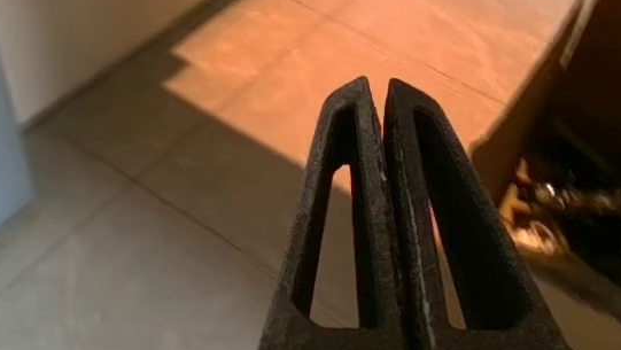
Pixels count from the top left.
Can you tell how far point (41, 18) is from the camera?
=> Roughly 42.8 inches.
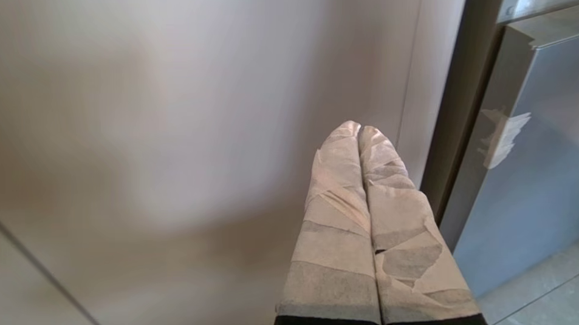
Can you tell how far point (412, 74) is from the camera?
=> Roughly 18.9 inches.
